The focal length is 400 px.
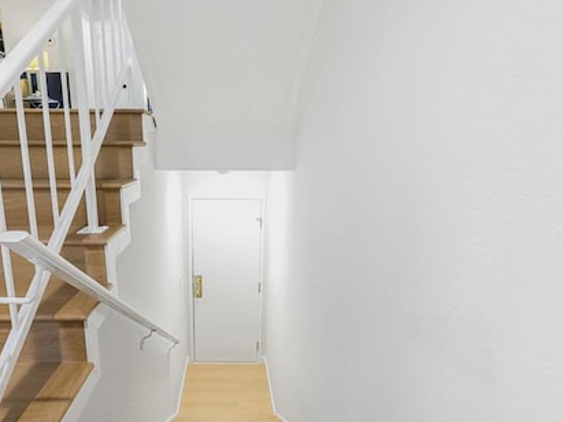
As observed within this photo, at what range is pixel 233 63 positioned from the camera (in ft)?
7.41

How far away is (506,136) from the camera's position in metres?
0.72

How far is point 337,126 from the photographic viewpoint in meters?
1.74

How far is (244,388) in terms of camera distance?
4.29 metres

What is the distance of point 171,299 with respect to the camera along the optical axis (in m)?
3.64

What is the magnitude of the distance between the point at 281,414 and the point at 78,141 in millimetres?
2821

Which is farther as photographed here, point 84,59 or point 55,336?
point 84,59

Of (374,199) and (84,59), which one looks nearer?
(374,199)

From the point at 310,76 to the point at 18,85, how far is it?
147 centimetres

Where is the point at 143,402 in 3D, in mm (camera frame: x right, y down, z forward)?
(-854, 1176, 2342)

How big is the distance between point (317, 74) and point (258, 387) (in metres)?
3.48

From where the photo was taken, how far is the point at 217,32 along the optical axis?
6.74 ft

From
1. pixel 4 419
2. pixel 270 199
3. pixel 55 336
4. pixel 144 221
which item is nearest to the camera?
pixel 4 419

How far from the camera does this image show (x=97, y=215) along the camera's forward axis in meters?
1.82

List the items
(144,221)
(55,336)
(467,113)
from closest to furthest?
(467,113)
(55,336)
(144,221)

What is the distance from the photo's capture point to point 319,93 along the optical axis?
2.04m

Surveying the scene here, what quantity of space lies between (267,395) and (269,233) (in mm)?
1709

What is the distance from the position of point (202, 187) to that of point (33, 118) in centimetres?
240

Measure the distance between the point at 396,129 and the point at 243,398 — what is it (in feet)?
12.3

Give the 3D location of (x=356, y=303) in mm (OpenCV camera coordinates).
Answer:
(263, 335, 1480)

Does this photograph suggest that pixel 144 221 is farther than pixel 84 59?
Yes

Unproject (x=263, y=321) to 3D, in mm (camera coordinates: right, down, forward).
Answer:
(-231, 1330, 4794)

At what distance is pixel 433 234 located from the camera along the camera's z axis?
37.6 inches
